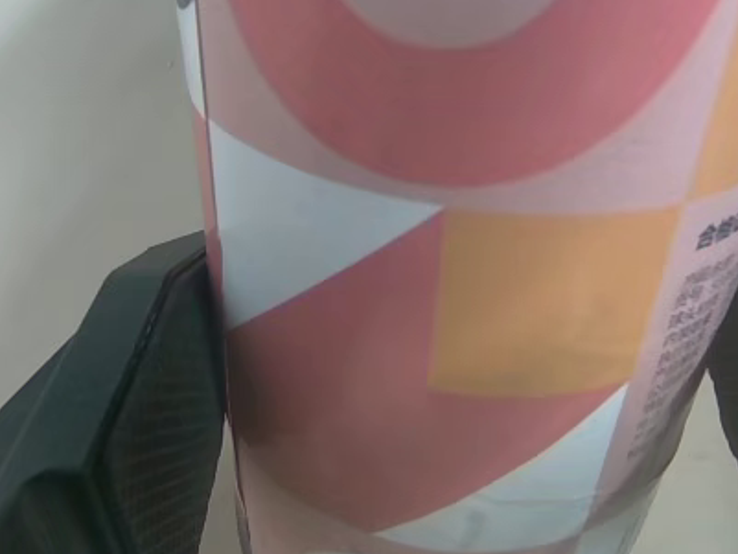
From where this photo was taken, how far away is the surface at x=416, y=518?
2.8 inches

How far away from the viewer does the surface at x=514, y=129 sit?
2.0 inches

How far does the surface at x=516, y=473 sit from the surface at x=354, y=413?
0.6 inches

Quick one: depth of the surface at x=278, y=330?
2.7 inches

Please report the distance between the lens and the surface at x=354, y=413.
2.6 inches

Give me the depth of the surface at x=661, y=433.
2.8 inches

